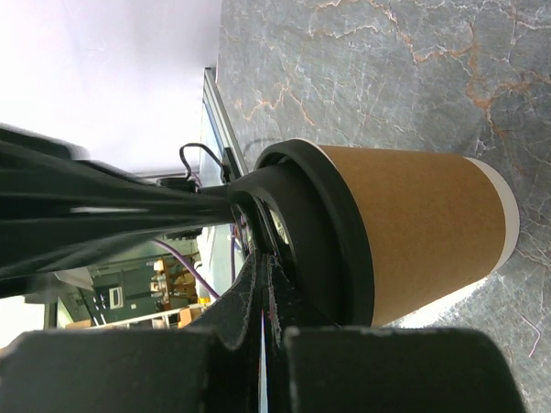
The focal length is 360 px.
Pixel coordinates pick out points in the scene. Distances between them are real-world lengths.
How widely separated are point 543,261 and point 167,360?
0.554 ft

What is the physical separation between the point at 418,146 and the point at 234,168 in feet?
1.302

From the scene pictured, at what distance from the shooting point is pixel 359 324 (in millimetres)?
112

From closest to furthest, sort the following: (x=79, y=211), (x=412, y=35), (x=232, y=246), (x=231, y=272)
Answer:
1. (x=79, y=211)
2. (x=412, y=35)
3. (x=232, y=246)
4. (x=231, y=272)

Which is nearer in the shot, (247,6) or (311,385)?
(311,385)

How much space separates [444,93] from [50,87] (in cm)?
71.1

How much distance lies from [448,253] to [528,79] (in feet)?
0.266

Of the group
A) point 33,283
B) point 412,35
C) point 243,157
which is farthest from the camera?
point 243,157

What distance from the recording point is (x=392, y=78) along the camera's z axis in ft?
0.723

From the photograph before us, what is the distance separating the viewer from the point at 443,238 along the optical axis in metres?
0.128

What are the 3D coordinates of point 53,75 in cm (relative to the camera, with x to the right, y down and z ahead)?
(-40.3, -23.8, 64.0)

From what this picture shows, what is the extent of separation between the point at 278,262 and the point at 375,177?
45 mm

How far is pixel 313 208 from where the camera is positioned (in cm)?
11.5

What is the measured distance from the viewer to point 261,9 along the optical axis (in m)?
0.404

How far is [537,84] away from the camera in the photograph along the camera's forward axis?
14.3 centimetres

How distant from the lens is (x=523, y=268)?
0.157 metres

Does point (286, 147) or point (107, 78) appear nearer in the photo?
point (286, 147)

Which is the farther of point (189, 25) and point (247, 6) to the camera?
point (189, 25)

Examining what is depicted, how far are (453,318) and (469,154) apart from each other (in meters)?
0.090

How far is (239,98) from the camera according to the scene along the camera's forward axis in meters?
0.529

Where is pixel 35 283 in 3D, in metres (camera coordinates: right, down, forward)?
(-0.109, 0.035, 0.158)

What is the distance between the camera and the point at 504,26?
6.02 inches

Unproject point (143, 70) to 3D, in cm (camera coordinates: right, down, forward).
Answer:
(-25.6, -26.2, 68.7)
